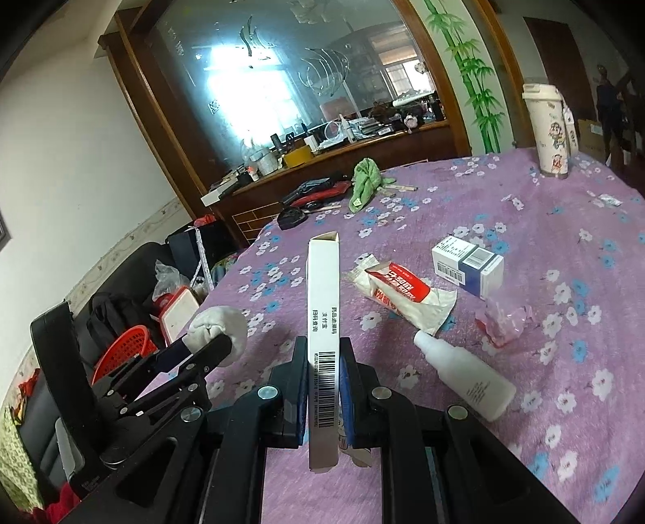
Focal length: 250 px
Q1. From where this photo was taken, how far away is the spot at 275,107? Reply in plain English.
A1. Roughly 94.7 centimeters.

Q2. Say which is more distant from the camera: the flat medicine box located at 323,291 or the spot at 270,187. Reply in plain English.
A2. I'd go with the spot at 270,187.

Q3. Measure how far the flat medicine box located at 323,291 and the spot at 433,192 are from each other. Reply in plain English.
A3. The distance is about 43.1 centimeters.

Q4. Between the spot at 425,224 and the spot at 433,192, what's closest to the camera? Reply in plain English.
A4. The spot at 425,224, I think.

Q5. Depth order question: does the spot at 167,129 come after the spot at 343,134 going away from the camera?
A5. yes

